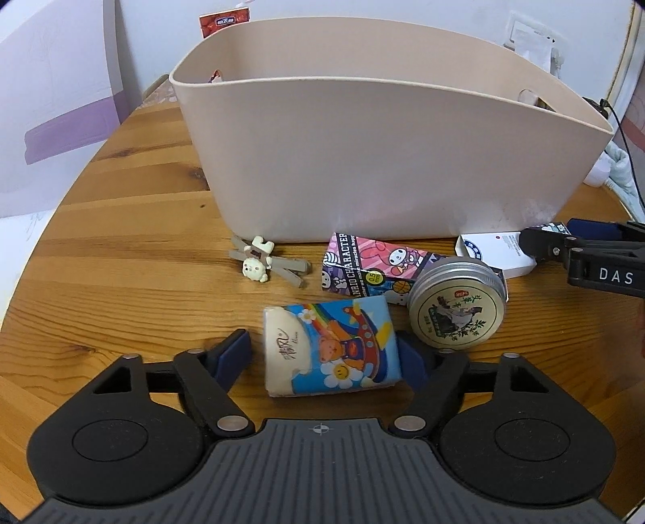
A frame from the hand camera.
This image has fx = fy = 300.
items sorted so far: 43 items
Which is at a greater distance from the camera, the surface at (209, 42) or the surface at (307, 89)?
The surface at (209, 42)
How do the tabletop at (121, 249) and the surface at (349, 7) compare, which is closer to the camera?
The tabletop at (121, 249)
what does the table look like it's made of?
wood
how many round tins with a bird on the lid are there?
there is one round tin.
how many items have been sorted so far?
43 items
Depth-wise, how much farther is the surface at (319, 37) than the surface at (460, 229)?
About 4.2 centimeters
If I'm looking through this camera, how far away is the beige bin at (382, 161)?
About 13.5 centimeters
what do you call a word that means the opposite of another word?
an antonym
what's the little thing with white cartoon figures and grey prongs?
a hair clip
